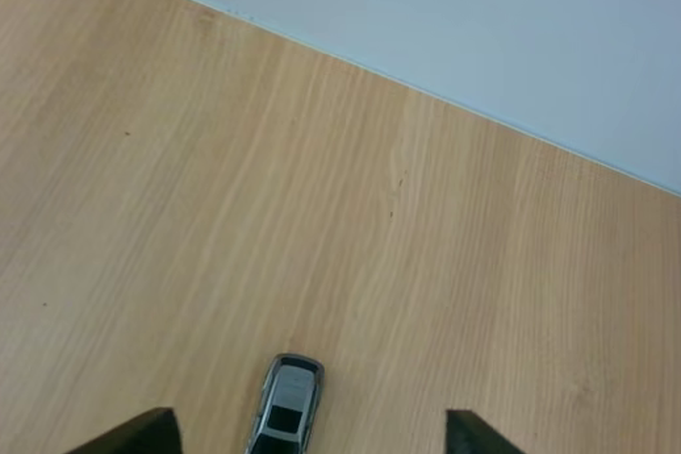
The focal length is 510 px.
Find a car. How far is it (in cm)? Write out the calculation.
Location: (280, 436)
Edges: (254, 423), (309, 438)
Size in pixels = sqrt((309 - 254)^2 + (438 - 423)^2) = 57 px
Physical size ≈ 2.5 cm
Depth = focal length * physical size / size in pixels = 510 * 2.5 / 57 = 22.4 cm
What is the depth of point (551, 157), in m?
0.339
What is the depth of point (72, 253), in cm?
24.0
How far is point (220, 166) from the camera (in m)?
0.275
